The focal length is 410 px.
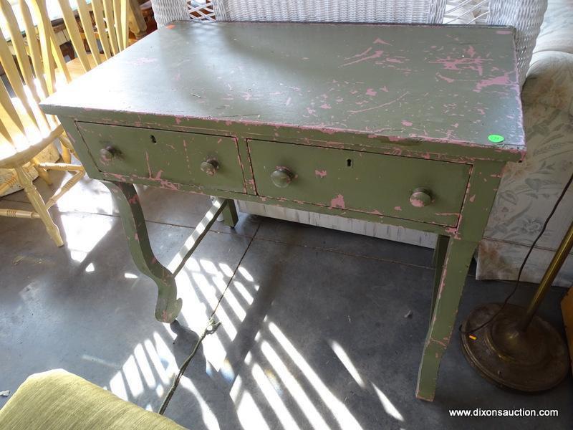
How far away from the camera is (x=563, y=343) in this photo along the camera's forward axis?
1168 millimetres

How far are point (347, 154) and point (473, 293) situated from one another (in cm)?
92

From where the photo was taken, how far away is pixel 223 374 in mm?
1203

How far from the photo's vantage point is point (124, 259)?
160 centimetres

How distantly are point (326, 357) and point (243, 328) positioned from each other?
0.28 m

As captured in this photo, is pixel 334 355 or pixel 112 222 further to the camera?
pixel 112 222

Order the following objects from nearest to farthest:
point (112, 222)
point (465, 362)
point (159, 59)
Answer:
point (159, 59), point (465, 362), point (112, 222)

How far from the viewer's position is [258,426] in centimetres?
109

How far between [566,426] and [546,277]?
1.30ft

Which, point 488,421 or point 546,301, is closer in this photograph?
point 488,421

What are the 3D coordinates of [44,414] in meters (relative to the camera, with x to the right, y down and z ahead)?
(-0.37, 0.30, 0.62)

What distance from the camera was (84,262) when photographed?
5.24ft

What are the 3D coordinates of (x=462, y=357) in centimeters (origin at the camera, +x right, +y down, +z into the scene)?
(51, 41, 119)

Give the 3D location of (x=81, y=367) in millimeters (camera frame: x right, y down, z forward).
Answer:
(-631, 468, 1254)

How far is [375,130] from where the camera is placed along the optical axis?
63 cm

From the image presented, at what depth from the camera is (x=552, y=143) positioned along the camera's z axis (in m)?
1.05

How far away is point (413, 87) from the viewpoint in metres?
0.73

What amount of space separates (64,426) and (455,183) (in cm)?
70

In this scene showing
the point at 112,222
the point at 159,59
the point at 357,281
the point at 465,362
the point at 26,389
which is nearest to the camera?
the point at 26,389

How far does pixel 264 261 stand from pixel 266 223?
0.21m

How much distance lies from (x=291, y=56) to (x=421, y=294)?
895 mm

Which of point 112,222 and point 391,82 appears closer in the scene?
point 391,82

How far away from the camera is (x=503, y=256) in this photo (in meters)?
1.31
